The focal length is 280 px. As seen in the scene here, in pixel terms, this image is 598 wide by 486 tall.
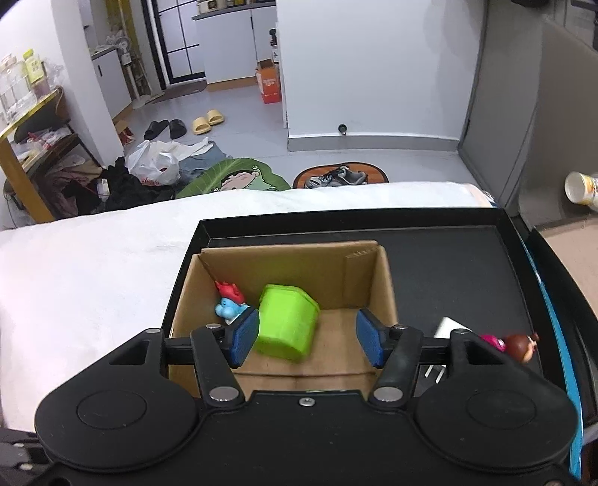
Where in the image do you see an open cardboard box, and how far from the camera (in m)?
[385, 284], 0.189 m

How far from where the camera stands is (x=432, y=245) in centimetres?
32.4

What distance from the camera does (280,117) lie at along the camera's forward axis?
63.84 inches

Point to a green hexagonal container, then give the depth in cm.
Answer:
[286, 323], 22.1 cm

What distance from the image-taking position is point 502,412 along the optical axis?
1.64 inches

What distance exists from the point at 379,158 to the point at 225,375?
136.8 cm

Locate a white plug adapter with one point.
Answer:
(447, 329)

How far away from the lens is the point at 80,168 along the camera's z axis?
1.145m

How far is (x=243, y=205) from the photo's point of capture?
40.0cm

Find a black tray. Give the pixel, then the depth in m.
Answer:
(467,269), 0.296 m

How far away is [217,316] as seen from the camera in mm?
246

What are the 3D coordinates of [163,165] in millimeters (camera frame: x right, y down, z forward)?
(-616, -350, 1048)

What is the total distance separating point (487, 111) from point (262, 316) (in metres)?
1.327

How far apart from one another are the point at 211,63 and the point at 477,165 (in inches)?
87.37

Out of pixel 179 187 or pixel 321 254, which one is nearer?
pixel 321 254

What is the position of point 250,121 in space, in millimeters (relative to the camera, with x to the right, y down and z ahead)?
(-364, -798, 1618)

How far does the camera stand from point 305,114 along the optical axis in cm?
124.1

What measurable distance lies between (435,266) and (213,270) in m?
0.243

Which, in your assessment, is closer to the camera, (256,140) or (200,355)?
(200,355)

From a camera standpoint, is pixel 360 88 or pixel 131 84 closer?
pixel 360 88

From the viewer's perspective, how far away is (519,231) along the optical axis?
1.345 ft

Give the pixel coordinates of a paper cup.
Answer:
(581, 189)
